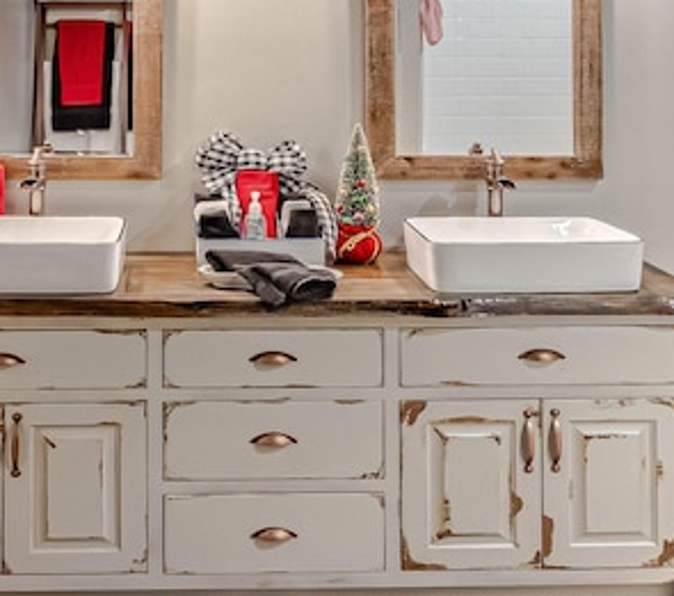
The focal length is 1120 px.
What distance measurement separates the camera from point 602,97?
3422 millimetres

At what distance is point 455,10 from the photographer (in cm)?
333

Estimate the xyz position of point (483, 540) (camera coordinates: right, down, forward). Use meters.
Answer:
(0.36, 0.60, 2.91)

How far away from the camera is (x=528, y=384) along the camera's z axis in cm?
288

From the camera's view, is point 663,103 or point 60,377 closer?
point 60,377

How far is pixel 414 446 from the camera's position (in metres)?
2.86

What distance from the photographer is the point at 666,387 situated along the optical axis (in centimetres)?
292

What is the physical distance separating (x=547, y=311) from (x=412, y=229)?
0.51m

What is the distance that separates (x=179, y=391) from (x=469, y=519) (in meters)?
0.79

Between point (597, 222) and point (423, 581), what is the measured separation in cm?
114

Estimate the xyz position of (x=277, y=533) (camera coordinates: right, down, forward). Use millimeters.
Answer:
(-152, 579, 2848)

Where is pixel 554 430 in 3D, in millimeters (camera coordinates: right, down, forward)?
(532, 322, 2895)

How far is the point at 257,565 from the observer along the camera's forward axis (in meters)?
2.85

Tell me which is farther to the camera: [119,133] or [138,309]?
[119,133]

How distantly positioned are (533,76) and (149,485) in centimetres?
166

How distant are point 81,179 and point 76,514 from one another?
3.38 ft

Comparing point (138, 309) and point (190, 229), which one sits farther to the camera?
point (190, 229)

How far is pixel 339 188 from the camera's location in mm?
3324

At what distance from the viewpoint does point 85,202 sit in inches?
130

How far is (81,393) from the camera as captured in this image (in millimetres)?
2735

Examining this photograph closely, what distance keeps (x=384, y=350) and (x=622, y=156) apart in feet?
3.72
